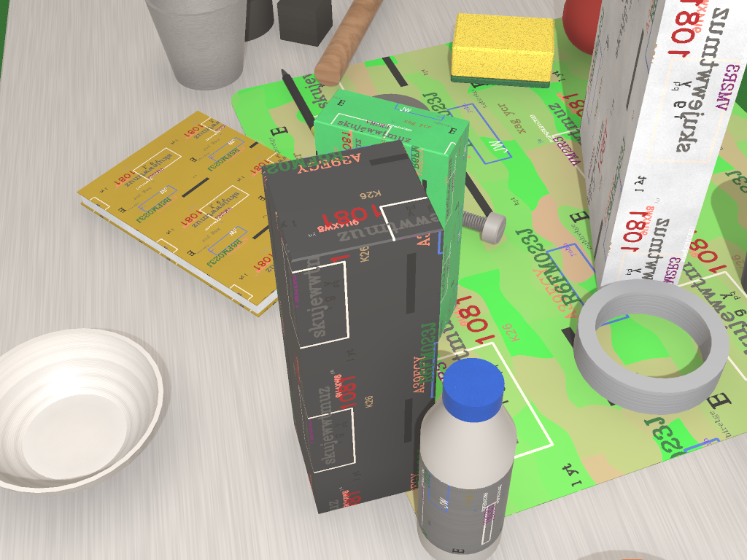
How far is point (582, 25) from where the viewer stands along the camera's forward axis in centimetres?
87.3

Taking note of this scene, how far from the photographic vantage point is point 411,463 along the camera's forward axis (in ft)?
1.889

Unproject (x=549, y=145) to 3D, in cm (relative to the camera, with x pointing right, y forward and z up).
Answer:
(14.9, 82.4, 11.3)

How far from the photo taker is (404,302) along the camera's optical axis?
1.543ft

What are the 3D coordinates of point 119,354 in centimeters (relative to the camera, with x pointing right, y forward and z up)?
(-16.7, 64.3, -4.9)

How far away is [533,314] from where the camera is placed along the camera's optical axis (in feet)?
2.281

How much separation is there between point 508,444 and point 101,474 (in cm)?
23.9

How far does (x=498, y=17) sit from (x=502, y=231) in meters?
0.252

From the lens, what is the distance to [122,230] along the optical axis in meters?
0.760

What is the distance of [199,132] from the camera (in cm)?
82.2

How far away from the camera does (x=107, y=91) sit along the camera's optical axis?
34.92 inches

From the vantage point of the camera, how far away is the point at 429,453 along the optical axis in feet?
1.639

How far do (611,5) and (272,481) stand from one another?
410 millimetres

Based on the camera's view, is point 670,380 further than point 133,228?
No

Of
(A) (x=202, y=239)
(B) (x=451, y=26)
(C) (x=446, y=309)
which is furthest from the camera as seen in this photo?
(B) (x=451, y=26)

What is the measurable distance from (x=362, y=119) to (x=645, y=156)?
17.9cm
